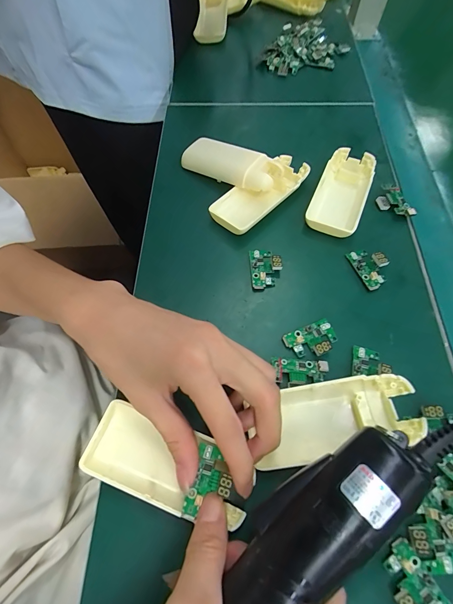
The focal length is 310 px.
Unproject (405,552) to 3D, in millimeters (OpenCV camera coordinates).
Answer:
(103, 144, 177)

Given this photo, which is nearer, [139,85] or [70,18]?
[70,18]

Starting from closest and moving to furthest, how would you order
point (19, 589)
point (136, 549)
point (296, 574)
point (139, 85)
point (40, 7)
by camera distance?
point (296, 574) → point (136, 549) → point (19, 589) → point (40, 7) → point (139, 85)

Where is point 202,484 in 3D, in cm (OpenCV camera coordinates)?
(-1.4, 10.9, 18.4)

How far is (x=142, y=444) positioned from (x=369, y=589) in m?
0.156

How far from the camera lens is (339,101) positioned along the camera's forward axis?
14.58 inches

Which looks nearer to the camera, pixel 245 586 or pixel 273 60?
pixel 245 586

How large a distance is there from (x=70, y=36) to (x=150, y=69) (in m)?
0.088

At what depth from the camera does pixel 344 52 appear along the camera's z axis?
16.45 inches

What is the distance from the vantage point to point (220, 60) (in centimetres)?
43.7

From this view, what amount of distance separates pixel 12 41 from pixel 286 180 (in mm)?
335

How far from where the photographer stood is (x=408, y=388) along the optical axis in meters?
0.190

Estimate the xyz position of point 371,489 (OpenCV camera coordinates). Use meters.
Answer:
(0.063, 0.082, 0.135)

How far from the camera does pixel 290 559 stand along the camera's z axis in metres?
0.134

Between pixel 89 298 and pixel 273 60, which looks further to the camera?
pixel 273 60

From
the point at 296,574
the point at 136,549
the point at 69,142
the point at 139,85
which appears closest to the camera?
the point at 296,574

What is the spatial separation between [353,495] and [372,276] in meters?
0.175

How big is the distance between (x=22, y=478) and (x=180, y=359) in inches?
8.38

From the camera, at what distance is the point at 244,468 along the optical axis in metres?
0.167

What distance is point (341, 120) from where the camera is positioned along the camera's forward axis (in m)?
0.363

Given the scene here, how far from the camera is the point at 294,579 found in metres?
0.130

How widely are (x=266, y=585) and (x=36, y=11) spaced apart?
48.4 centimetres

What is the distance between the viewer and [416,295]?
25.7 centimetres
